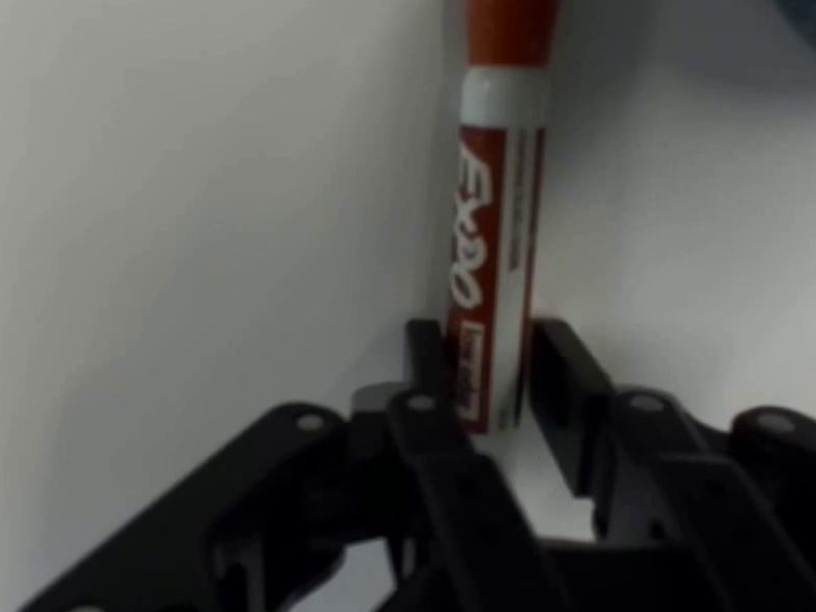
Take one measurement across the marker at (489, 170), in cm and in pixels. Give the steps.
Physical span: about 1.5 cm
Edge pixels: (459, 168), (539, 175)
Span in pixels = sqrt((539 - 459)^2 + (175 - 168)^2) = 80 px
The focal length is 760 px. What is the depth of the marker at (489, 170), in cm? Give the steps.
Depth = focal length * physical span / span in pixels = 760 * 1.5 / 80 = 14.2 cm
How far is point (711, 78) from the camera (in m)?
0.147
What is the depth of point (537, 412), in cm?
16.5
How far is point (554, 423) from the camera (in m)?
0.152
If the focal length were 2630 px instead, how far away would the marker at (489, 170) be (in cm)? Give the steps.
Depth = focal length * physical span / span in pixels = 2630 * 1.5 / 80 = 49.3 cm
